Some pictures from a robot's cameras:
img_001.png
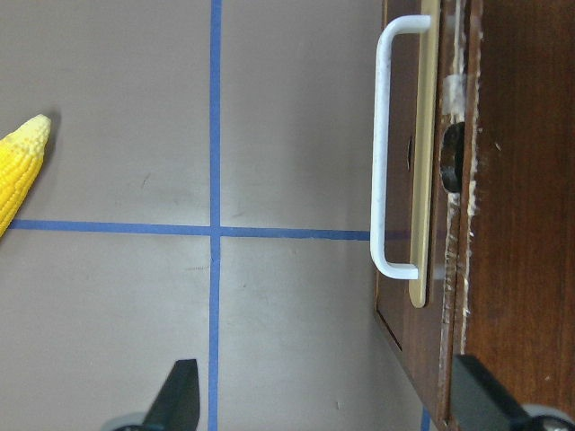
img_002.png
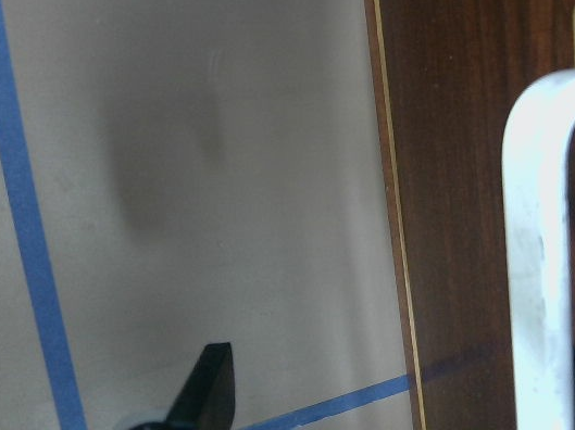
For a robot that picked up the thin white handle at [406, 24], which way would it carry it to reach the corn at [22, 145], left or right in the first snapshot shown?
left

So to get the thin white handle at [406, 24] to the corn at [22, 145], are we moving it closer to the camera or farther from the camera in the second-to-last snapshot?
farther

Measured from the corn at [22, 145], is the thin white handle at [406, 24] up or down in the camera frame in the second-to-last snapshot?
up

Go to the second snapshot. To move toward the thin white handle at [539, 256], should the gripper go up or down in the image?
up

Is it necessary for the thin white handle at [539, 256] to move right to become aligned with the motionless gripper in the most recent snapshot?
no

